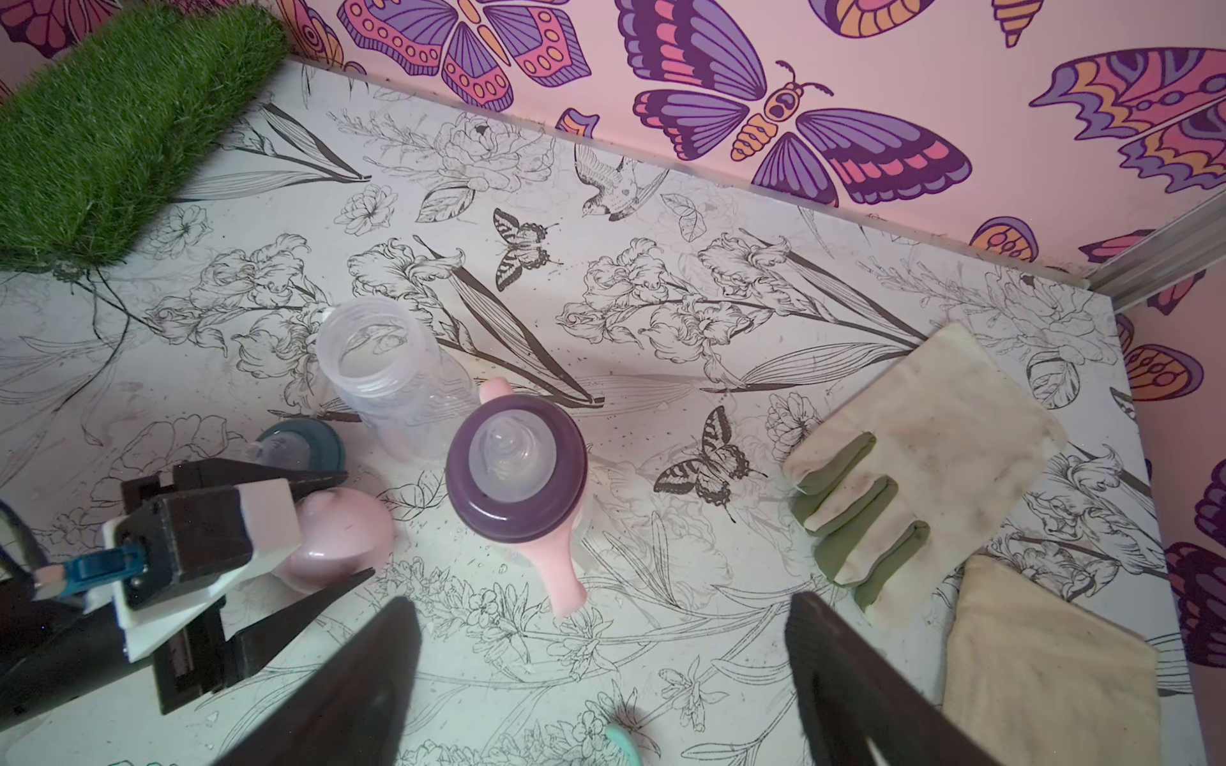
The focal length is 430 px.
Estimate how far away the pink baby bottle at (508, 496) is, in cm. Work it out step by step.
Actual size ≈ 6.0 cm
Edge pixels: (449, 496), (582, 498)
Size in pixels = √((582 − 449)² + (498 − 496)²) = 133 px
Distance = focal length × actual size ÷ size in pixels = 430 × 6.0 ÷ 133 = 19.4 cm
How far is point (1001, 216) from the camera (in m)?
0.454
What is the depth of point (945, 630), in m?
0.312
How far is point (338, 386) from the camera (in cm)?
22.9
